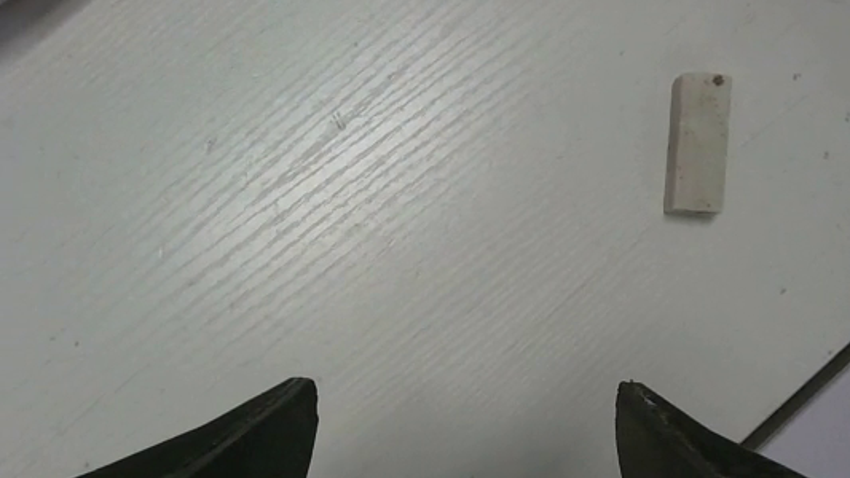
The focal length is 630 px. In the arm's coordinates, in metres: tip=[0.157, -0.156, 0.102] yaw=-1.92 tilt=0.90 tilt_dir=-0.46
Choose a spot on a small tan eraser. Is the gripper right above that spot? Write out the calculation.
Small tan eraser: pixel (700, 96)
Going straight down, the gripper lands at: (438, 368)
Gap right in the image ≈ 0.100 m
Gap up in the image ≈ 0.106 m
Image right, in the arm's axes = (cos(yaw), sin(yaw)) = (cos(-1.92), sin(-1.92)) = (-0.342, -0.940)
Image up, in the arm's axes = (-sin(yaw), cos(yaw)) = (0.940, -0.342)
Move = gap right · image right + gap up · image up = 0.100 · (-0.342, -0.940) + 0.106 · (0.940, -0.342) = (0.065, -0.130) m
New position = tip + move = (0.157, -0.156) + (0.065, -0.130) = (0.222, -0.286) m
Distance to move = √(0.065² + (-0.130)²) = 0.145 m
Lined up (within 0.02 m)? 0.145 ≥ 0.02, so no
